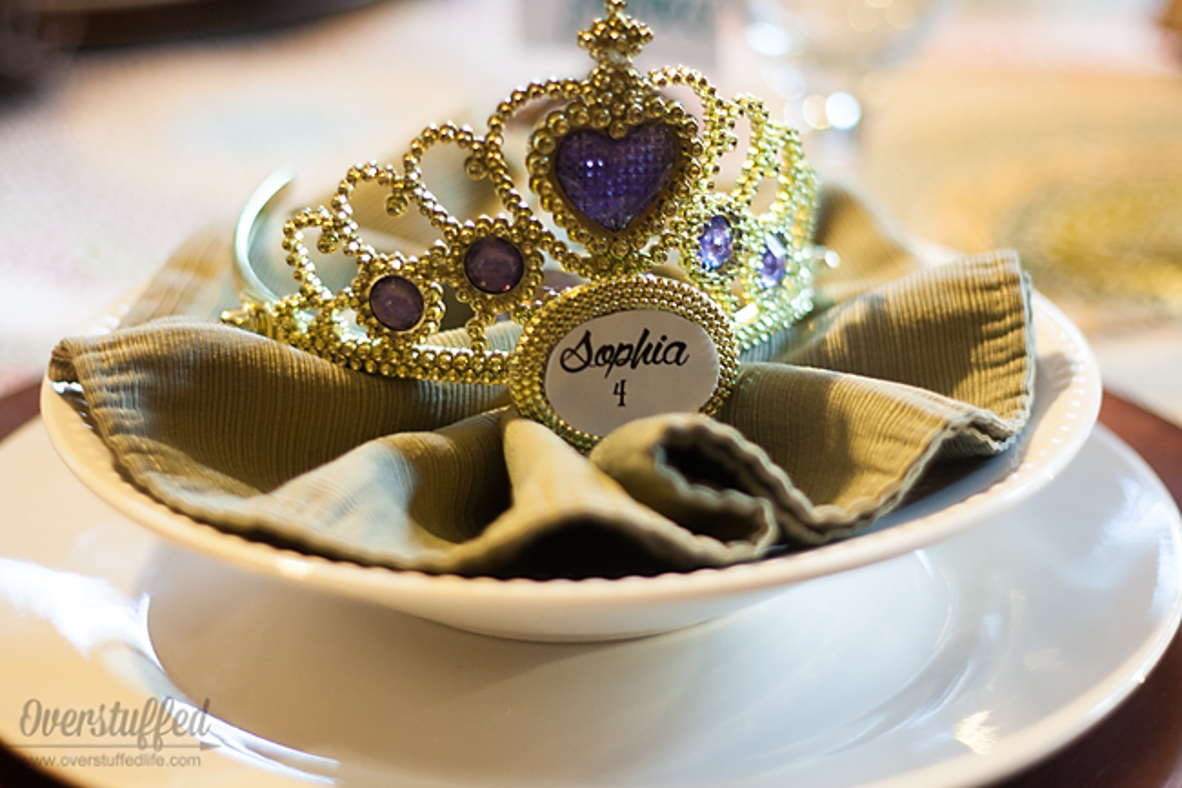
Input: Longest visible extent of the white oval place card at (622,357)?
Output: approximately 5.0 centimeters
Input: Range to the white oval place card at (622,357)?
Output: approximately 34.7 centimeters
